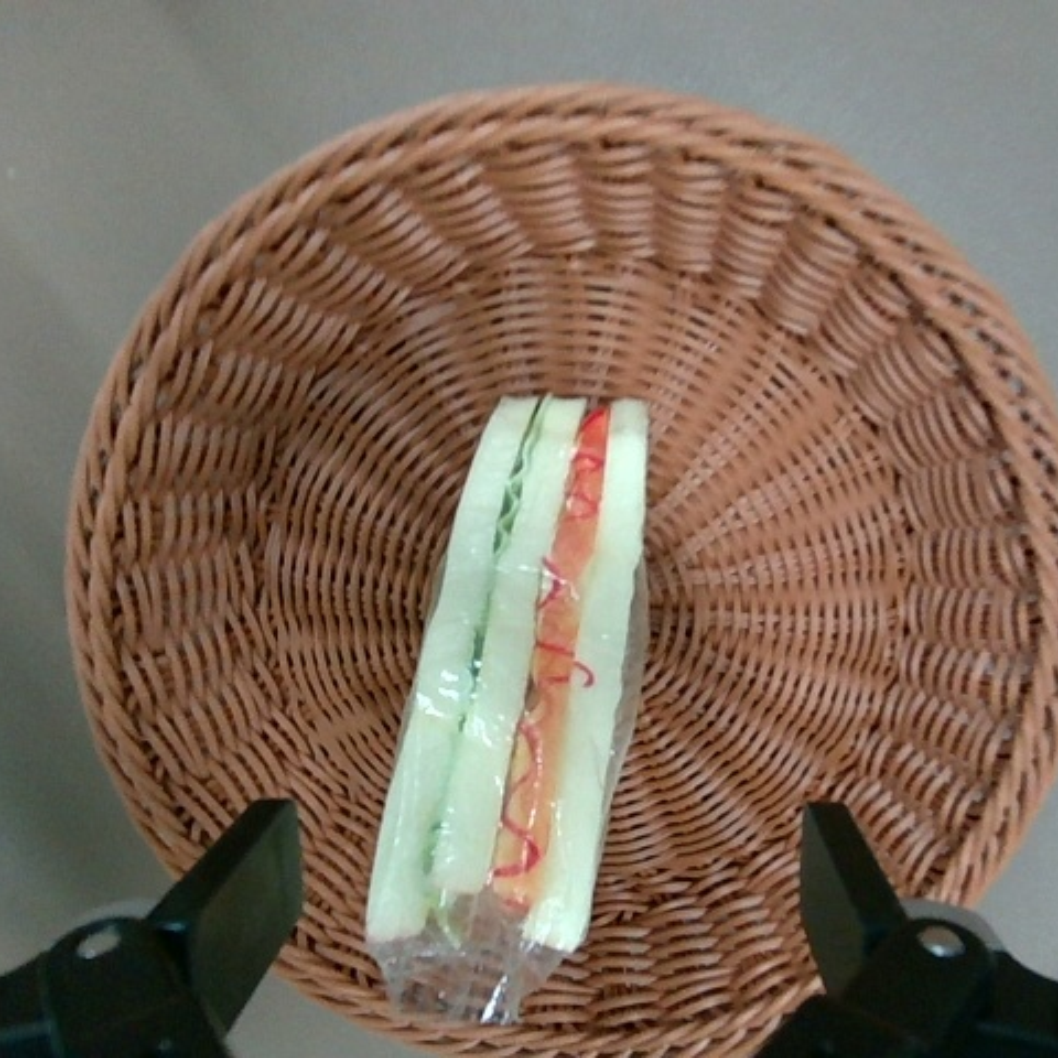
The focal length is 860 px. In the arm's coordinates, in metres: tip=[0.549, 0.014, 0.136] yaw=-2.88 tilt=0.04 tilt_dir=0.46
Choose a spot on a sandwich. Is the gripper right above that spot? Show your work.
Sandwich: at (527, 684)
Where the gripper would land: (573, 742)
Gap right in the picture: about -0.011 m
Gap up in the picture: about 0.011 m
Picture right, in the arm's axes = (cos(yaw), sin(yaw)) = (cos(-2.88), sin(-2.88)) = (-0.966, -0.259)
Picture up, in the arm's axes = (-sin(yaw), cos(yaw)) = (0.259, -0.966)
Move = gap right * picture right + gap up * picture up = -0.011 * (-0.966, -0.259) + 0.011 * (0.259, -0.966) = (0.013, -0.008) m
Goal = tip + move = (0.549, 0.014) + (0.013, -0.008) = (0.562, 0.006) m
Length of the move = sqrt(0.013^2 + (-0.008)^2) = 0.015 m
Lined up (within 0.02 m)? 0.015 < 0.02, so yes
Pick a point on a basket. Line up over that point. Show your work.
Basket: at (858, 441)
Where the gripper would land: (573, 742)
Gap right in the picture: about 0.083 m
Gap up in the picture: about 0.063 m
Picture right, in the arm's axes = (cos(yaw), sin(yaw)) = (cos(-2.88), sin(-2.88)) = (-0.966, -0.259)
Picture up, in the arm's axes = (-sin(yaw), cos(yaw)) = (0.259, -0.966)
Move = gap right * picture right + gap up * picture up = 0.083 * (-0.966, -0.259) + 0.063 * (0.259, -0.966) = (-0.064, -0.082) m
Goal = tip + move = (0.549, 0.014) + (-0.064, -0.082) = (0.485, -0.068) m
Length of the move = sqrt((-0.064)^2 + (-0.082)^2) = 0.104 m
Lined up before the move (within 0.02 m)? 0.104 >= 0.02, so no
